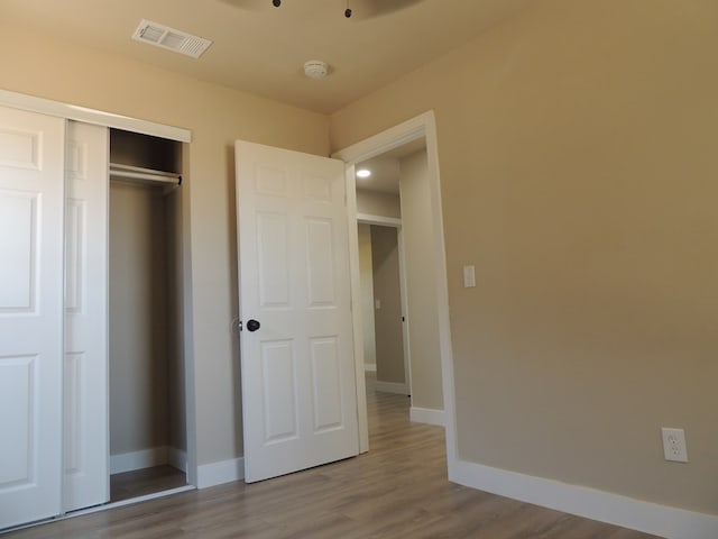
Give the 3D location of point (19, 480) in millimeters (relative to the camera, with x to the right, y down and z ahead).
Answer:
(-1642, 1018, 2451)

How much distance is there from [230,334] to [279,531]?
1.31 m

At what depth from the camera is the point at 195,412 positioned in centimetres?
306

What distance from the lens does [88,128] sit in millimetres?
2875

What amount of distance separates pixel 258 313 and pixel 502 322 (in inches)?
58.4

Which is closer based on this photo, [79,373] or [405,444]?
[79,373]

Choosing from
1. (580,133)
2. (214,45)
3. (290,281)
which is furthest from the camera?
(290,281)

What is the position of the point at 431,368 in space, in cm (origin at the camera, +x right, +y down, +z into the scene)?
(67, 92, 467)

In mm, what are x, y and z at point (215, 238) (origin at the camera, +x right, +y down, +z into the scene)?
(-920, -198, 3258)

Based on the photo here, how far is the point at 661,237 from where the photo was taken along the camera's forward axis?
2.14 meters

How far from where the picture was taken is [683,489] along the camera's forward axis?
2.04 metres

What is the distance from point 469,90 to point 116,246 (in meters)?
2.60

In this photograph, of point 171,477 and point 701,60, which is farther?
point 171,477

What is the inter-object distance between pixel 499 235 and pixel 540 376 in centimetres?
77

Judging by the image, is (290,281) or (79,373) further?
(290,281)

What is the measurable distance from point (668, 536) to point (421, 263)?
3014mm

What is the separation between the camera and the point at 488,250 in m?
2.79

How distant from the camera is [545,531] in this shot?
218cm

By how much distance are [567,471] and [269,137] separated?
9.08 feet

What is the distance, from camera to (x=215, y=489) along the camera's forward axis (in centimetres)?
298

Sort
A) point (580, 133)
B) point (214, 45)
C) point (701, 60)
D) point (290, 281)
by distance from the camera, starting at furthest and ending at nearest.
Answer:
point (290, 281) > point (214, 45) > point (580, 133) > point (701, 60)

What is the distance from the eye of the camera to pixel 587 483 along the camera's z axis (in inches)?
92.2

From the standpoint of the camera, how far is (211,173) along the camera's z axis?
3.29 meters
